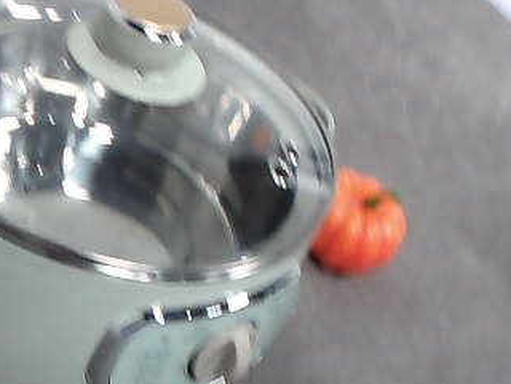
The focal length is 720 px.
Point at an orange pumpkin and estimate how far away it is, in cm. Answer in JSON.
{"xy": [361, 234], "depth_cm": 53.2}
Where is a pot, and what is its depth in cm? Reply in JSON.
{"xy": [88, 210], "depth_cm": 50.2}
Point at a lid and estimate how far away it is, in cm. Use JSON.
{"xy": [63, 124], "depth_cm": 47.3}
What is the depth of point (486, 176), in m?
0.74
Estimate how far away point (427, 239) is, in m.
0.63
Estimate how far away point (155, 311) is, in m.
0.32
